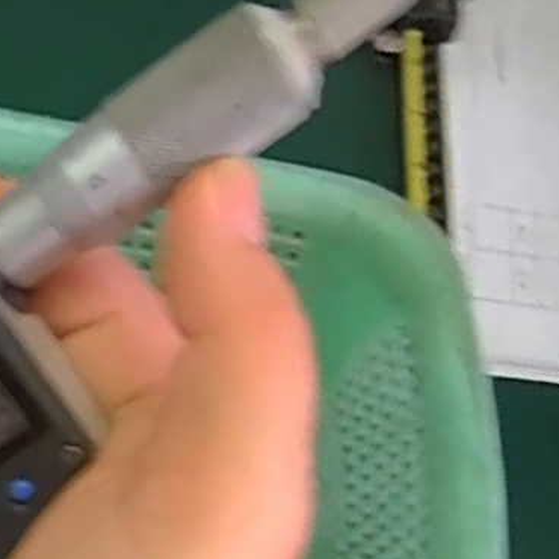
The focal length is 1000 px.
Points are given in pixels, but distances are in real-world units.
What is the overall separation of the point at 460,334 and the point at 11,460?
146 millimetres

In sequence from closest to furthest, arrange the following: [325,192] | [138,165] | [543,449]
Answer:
[138,165]
[325,192]
[543,449]

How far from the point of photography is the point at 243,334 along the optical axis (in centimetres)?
13.7

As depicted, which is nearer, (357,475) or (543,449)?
(357,475)

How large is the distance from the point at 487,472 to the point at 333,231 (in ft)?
0.269

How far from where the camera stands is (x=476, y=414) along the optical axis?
253 millimetres

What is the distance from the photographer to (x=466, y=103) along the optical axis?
16.31 inches

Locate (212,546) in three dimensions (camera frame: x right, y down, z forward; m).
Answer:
(-0.009, 0.034, 0.127)

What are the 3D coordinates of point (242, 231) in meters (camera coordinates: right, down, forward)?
(-0.005, -0.007, 0.147)

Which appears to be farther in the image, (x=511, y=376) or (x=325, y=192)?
(x=511, y=376)

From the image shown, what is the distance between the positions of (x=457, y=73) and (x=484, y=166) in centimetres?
4.5

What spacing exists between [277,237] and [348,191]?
0.087 feet

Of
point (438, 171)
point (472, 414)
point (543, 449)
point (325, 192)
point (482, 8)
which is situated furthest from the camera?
point (482, 8)

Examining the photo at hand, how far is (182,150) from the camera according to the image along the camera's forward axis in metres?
0.149

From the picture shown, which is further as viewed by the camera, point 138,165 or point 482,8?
point 482,8

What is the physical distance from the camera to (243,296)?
139 mm

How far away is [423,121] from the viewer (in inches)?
15.84

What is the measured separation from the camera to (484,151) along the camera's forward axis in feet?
1.324

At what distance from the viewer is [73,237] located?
15.4cm

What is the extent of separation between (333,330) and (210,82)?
6.36 inches

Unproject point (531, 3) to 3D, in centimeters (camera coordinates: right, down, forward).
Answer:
(10.2, -11.1, 44.7)

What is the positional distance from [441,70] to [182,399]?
1.012 feet

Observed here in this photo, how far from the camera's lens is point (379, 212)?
28.1 centimetres
